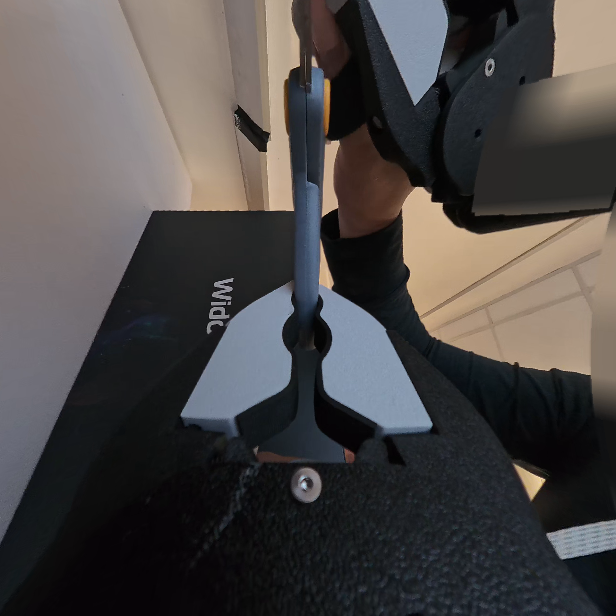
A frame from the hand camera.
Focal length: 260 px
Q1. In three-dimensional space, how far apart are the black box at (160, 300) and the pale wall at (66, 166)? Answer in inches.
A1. Around 6.3 inches

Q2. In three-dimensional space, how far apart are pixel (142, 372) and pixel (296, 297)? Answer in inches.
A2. Around 9.7 inches

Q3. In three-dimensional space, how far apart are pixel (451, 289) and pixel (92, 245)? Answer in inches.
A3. Around 65.9 inches

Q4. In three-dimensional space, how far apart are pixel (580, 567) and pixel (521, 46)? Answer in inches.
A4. Around 14.0 inches

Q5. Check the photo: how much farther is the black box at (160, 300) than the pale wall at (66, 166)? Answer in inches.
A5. Around 2.8 inches

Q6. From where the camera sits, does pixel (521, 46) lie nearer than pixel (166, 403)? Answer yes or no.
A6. No

